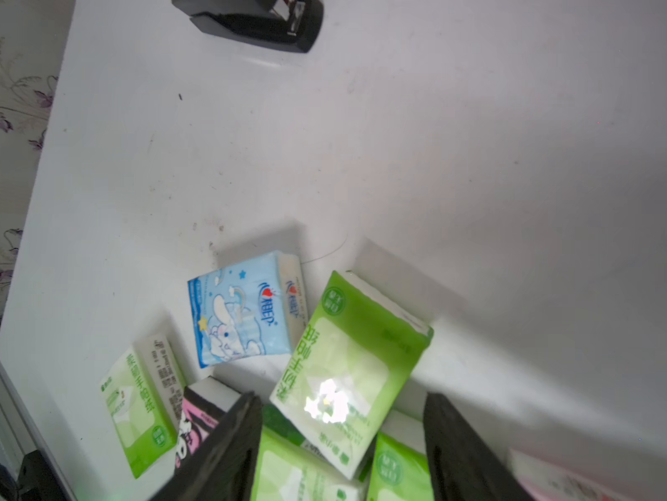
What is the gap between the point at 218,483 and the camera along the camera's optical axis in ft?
0.229

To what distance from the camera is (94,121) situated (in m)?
0.269

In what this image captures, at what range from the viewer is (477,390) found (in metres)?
0.131

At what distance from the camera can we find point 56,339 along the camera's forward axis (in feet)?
0.969

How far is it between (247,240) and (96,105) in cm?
22.6

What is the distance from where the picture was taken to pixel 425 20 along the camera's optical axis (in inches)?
5.59

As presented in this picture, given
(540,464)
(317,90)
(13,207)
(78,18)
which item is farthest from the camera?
(13,207)

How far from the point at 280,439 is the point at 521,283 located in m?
0.136

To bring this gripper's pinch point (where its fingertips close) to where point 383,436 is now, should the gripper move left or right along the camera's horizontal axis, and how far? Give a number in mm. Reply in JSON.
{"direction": "right", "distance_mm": 21}

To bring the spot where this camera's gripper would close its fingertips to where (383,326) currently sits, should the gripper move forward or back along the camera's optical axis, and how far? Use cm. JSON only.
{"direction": "forward", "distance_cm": 2.6}

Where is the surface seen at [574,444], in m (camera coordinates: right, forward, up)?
(0.100, 0.116, -0.075)

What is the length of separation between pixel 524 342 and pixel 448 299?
0.113 ft

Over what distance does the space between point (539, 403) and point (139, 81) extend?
343 mm

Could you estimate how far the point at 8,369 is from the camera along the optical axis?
343 millimetres

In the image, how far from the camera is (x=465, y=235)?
0.133 metres

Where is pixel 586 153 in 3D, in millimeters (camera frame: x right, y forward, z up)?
(105, 115, 38)

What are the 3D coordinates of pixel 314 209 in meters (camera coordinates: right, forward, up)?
(-0.011, 0.167, 0.023)

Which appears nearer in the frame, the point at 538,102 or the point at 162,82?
the point at 538,102

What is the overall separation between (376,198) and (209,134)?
0.443 feet

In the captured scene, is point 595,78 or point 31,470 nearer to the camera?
point 595,78

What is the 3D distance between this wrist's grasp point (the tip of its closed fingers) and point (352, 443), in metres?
0.041

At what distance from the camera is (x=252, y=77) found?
0.615 feet

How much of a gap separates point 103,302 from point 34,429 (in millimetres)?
191

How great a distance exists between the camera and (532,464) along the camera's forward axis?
0.113 metres

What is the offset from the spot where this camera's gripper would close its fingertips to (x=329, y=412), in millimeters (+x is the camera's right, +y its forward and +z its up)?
(-3, 32, -18)

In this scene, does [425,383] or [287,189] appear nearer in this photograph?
[425,383]

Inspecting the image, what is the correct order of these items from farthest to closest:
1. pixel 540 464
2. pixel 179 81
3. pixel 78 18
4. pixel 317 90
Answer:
pixel 78 18 → pixel 179 81 → pixel 317 90 → pixel 540 464
